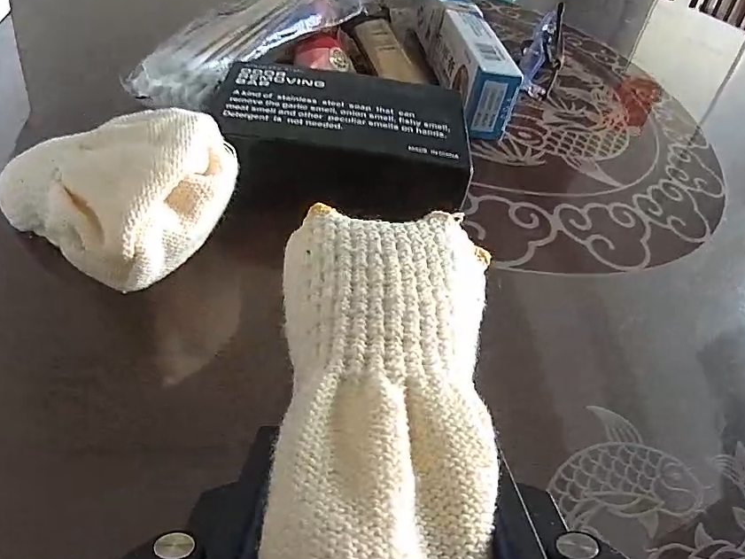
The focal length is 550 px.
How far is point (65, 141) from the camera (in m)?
0.165
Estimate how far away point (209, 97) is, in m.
0.219
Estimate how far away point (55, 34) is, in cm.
29.2
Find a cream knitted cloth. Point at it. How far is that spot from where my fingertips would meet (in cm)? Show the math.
Where the fingertips would meet: at (367, 448), depth ≈ 13.1 cm
Cream knitted cloth: at (375, 543), depth ≈ 7.8 cm
Ahead = object depth − fingertip depth = 7.8 − 13.1 = -5.3 cm
Right of the fingertips ≈ 0.1 cm
Down from the fingertips ≈ 0.2 cm
Straight-line distance = √(ahead² + right² + down²) = √((-5.3)² + 0.1² + 0.2²) = 5.3 cm
